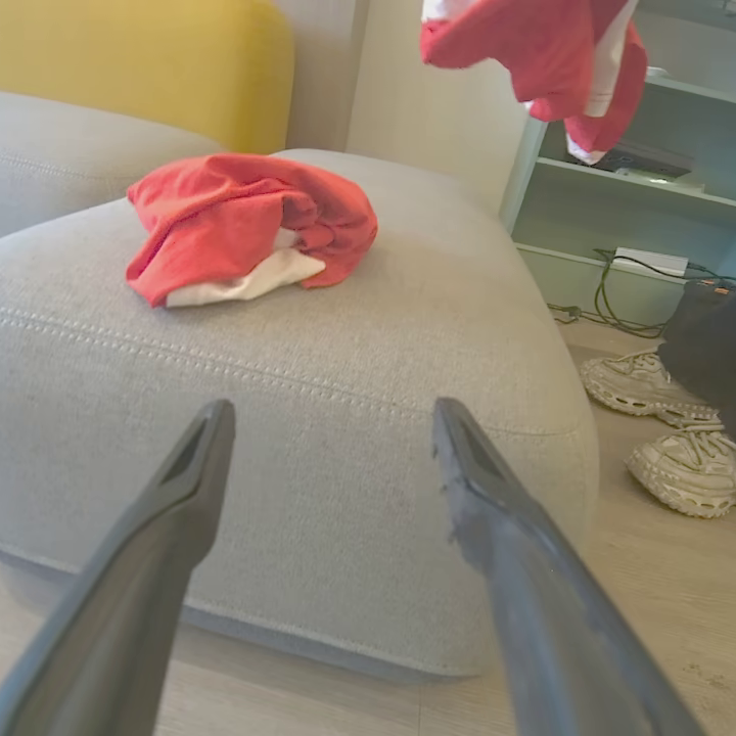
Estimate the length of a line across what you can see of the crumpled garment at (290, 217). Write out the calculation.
Actual span ≈ 17.2 cm
Endpoints: (148, 235), (371, 208)
Span in pixels = √((371 - 148)² + (235 - 208)²) = 225 px
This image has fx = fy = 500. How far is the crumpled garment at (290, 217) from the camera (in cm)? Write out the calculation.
Depth = focal length × actual span / span in pixels = 500 × 17.2 / 225 = 38.2 cm
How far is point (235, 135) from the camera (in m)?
1.208
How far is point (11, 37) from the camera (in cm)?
118.6
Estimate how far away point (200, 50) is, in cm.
114.4
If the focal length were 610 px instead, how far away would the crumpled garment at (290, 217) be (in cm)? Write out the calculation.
Depth = focal length × actual span / span in pixels = 610 × 17.2 / 225 = 46.6 cm
